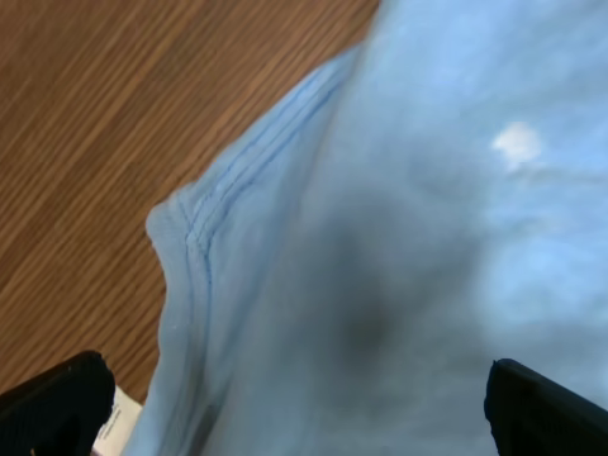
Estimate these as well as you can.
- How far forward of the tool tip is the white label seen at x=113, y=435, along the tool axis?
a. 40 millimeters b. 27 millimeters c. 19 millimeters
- a
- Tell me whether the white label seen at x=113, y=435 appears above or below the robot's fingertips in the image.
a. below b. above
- a
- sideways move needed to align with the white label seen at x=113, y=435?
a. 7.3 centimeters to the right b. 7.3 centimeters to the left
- b
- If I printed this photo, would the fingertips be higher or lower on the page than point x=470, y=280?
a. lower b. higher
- a
